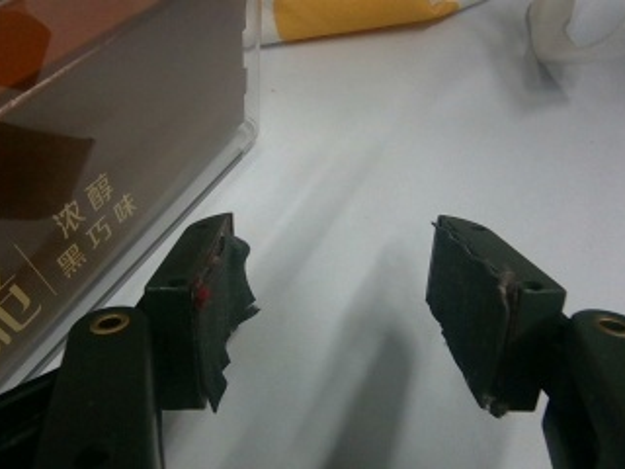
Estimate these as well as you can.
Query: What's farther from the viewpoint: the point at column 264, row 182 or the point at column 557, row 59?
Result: Of the pair the point at column 264, row 182 and the point at column 557, row 59, the one farther out is the point at column 557, row 59.
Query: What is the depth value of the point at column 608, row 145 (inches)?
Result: Along the camera's viewing axis, the point at column 608, row 145 is 6.9 in out.
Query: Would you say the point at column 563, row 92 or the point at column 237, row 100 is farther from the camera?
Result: Ranking the point at column 563, row 92 and the point at column 237, row 100 by depth, the farther comes out as the point at column 563, row 92.
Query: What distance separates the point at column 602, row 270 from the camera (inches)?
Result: In camera coordinates, the point at column 602, row 270 has a depth of 5.5 in.
